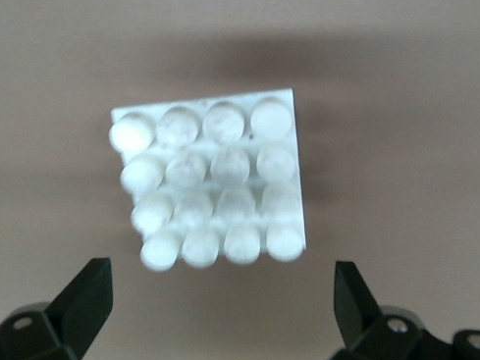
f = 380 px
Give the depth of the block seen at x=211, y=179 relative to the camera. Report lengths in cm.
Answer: 27.6
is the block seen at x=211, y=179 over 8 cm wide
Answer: Yep.
